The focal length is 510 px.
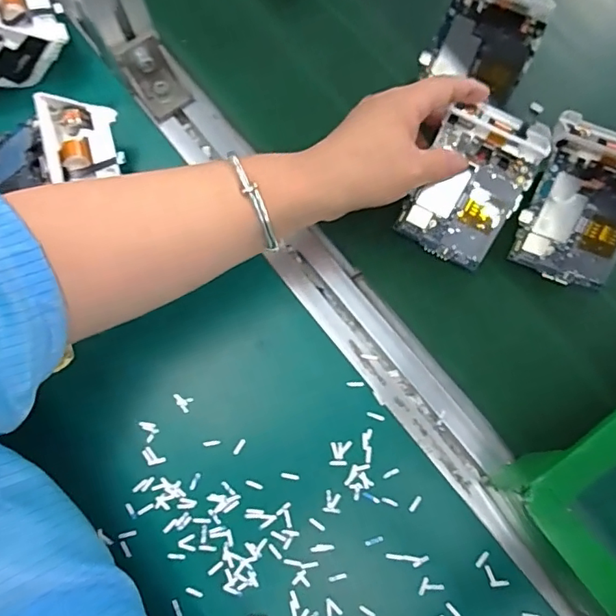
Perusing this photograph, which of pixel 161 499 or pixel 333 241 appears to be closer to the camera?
pixel 161 499

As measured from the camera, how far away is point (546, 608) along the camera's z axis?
31.9 cm

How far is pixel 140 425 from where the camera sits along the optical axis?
0.359 m

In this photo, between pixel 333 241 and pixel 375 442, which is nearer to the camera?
pixel 375 442

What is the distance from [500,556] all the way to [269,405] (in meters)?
0.185

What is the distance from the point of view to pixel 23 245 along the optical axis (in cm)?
26.6

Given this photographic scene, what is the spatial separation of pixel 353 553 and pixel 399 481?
2.23 inches

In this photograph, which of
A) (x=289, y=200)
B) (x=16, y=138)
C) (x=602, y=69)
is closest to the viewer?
(x=289, y=200)

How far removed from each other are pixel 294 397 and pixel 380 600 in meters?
0.145

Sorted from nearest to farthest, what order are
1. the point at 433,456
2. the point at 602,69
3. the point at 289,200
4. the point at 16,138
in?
the point at 289,200
the point at 433,456
the point at 16,138
the point at 602,69

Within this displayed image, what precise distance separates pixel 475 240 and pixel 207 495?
0.258 metres

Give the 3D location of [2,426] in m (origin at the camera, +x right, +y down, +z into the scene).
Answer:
(-0.163, 0.064, 0.274)

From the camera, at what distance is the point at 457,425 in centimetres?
35.4

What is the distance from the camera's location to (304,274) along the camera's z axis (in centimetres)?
39.4

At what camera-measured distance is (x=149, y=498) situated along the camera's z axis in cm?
34.6

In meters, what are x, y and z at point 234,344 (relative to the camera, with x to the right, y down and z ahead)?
(-0.054, 0.028, 0.377)

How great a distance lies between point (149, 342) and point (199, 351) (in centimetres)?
3.6

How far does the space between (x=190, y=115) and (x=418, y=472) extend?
0.328 metres

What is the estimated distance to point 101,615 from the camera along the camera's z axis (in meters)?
0.234

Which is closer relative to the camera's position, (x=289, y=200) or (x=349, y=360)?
(x=289, y=200)

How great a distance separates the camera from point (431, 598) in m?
0.326

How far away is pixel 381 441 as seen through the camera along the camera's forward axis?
352mm

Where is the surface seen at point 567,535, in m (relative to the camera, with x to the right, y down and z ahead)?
(0.131, 0.116, 0.251)
